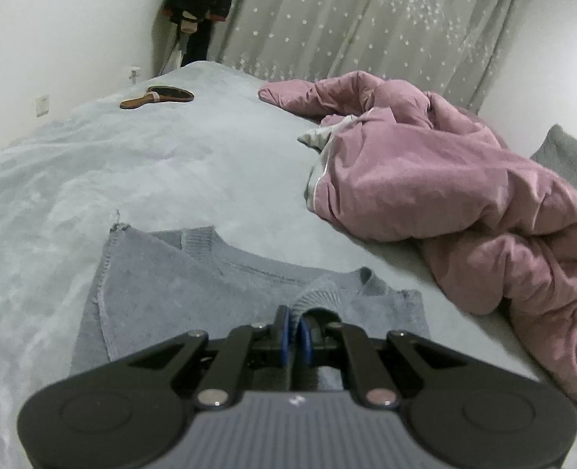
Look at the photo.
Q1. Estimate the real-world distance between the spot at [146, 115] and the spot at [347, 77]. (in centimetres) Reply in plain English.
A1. roughly 55.4 cm

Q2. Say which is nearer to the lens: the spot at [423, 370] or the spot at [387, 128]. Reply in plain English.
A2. The spot at [423, 370] is closer.

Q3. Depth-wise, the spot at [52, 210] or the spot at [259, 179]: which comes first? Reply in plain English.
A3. The closer one is the spot at [52, 210].

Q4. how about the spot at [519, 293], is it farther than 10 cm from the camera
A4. yes

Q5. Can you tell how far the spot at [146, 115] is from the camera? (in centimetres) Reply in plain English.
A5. Looks like 48.0 cm.

